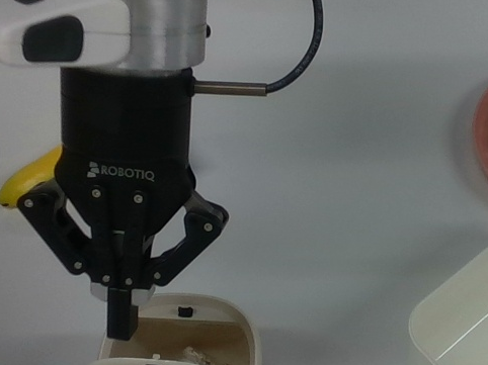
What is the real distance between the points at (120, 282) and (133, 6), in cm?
18.4
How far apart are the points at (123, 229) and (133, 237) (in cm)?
1.0
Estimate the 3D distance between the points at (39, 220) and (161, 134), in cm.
10.3
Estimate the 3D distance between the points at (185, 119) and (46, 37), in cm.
9.9
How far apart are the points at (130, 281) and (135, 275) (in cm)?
0.5
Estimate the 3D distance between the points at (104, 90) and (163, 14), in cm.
5.3
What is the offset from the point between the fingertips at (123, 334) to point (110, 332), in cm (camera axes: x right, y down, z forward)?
-0.5, -0.2, -1.2
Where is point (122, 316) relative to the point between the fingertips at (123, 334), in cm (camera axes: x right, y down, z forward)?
0.3, -1.2, -1.7
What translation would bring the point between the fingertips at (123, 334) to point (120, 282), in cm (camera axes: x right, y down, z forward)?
0.2, -3.4, -1.5
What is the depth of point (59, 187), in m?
0.553
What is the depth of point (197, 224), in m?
0.551
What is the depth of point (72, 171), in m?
0.541
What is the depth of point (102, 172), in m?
0.539
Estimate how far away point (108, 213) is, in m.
0.547
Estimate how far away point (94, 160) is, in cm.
51.0
